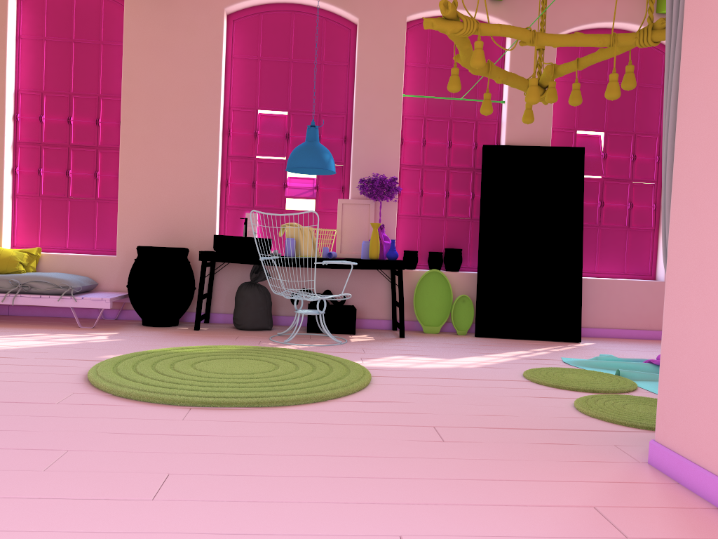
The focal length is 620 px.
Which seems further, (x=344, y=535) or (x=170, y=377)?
(x=170, y=377)

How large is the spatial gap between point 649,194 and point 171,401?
21.2 feet

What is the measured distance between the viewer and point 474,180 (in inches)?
293

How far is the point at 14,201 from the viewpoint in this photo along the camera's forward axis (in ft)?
23.2

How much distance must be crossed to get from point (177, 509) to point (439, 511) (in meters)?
0.90

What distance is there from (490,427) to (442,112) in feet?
16.2

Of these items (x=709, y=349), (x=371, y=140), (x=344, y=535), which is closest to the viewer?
(x=344, y=535)

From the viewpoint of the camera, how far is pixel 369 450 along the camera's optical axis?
281 cm

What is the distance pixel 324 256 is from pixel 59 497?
184 inches

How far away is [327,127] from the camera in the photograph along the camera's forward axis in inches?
287

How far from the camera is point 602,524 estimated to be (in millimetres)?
2143

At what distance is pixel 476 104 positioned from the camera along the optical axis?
292 inches

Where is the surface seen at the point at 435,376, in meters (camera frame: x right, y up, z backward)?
(0.57, -0.74, -4.59)

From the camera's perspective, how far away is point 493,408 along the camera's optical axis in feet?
12.1

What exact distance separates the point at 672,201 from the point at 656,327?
5304 mm

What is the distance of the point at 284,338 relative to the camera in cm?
611

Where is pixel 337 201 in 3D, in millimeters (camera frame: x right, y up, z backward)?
(-252, 882, -7330)

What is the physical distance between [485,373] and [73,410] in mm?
2907

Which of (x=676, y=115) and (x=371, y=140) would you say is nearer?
(x=676, y=115)

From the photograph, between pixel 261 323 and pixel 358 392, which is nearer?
pixel 358 392

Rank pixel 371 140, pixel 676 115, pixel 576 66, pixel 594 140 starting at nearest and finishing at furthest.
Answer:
1. pixel 676 115
2. pixel 576 66
3. pixel 371 140
4. pixel 594 140

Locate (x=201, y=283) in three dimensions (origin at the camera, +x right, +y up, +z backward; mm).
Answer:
(-1616, -74, -6384)

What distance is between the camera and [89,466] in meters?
2.46
